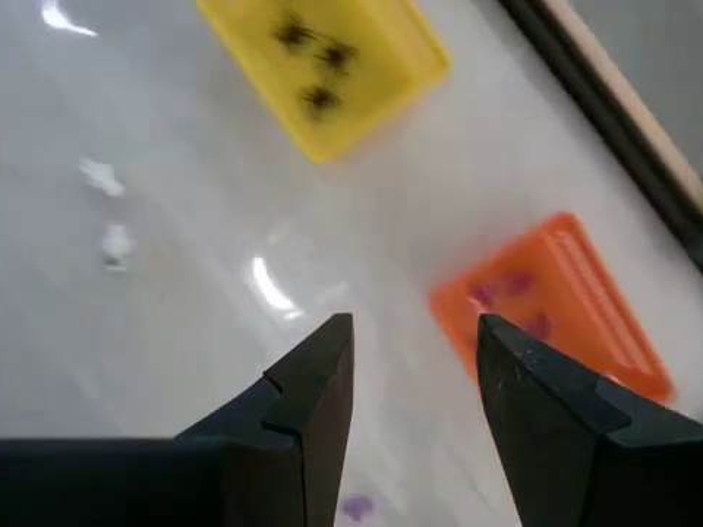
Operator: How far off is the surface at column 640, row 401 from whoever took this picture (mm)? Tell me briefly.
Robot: The camera is separated from the surface at column 640, row 401 by 66 millimeters.
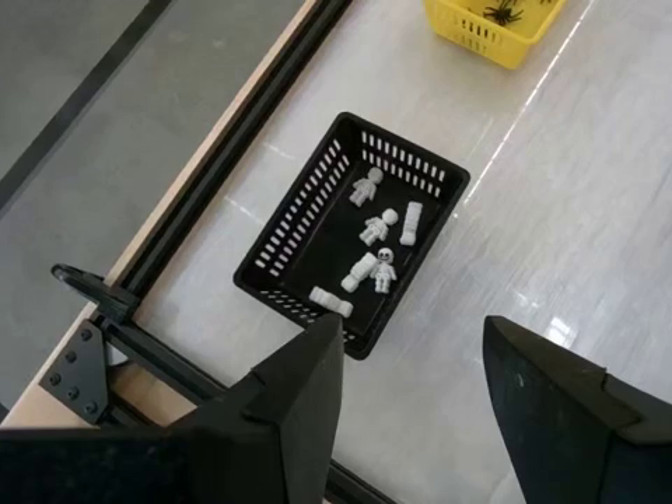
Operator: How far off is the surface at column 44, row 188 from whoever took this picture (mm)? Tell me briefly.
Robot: The camera is separated from the surface at column 44, row 188 by 1502 millimeters.
